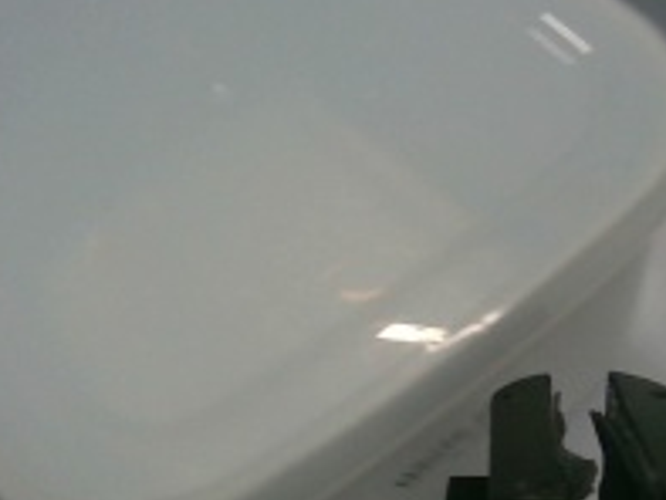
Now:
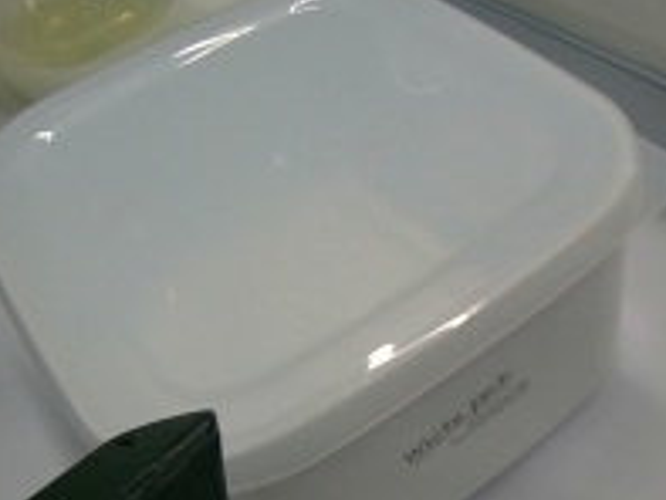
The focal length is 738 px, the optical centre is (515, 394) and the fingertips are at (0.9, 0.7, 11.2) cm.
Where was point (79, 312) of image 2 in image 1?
out of view
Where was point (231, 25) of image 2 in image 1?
out of view
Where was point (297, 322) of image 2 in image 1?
[272, 307]
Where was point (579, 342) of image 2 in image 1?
[604, 320]
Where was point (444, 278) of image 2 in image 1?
[460, 263]
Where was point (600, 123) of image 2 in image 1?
[647, 61]
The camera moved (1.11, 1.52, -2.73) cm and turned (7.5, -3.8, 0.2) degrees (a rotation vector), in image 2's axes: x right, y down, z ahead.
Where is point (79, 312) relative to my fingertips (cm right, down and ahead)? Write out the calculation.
In image 1: out of view, so can't triangulate
Depth ≈ 13.3 cm
Right of the camera = (x - centre x) × depth / focal length = (79 - 515) × 13.3 / 738 = -7.9 cm
Down from the camera = (y - centre y) × depth / focal length = (312 - 394) × 13.3 / 738 = -1.5 cm
Offset = (right, down, depth) - fingertips = (-7.9, -1.5, 13.3) - (0.9, 0.7, 11.2) = (-8.8, -2.2, 2.1) cm
Between the fingers? no
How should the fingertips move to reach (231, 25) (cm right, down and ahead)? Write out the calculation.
In image 1: out of view, so can't triangulate
Depth ≈ 16.8 cm
Right of the camera = (x - centre x) × depth / focal length = (231 - 515) × 16.8 / 738 = -6.5 cm
Down from the camera = (y - centre y) × depth / focal length = (25 - 394) × 16.8 / 738 = -8.4 cm
Offset = (right, down, depth) - fingertips = (-6.5, -8.4, 16.8) - (0.9, 0.7, 11.2) = (-7.4, -9.1, 5.6) cm
Between the fingers? no
